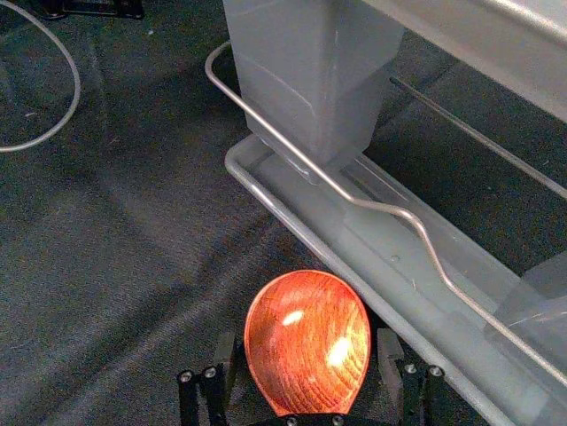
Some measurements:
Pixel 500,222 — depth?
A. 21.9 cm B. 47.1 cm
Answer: A
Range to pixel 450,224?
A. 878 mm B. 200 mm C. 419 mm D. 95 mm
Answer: B
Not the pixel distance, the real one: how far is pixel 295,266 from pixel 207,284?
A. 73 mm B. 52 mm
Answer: B
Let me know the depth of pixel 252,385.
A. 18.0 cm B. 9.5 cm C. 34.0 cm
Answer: A
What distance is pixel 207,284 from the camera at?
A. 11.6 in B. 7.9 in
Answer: B
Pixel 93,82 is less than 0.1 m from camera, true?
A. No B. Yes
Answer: A
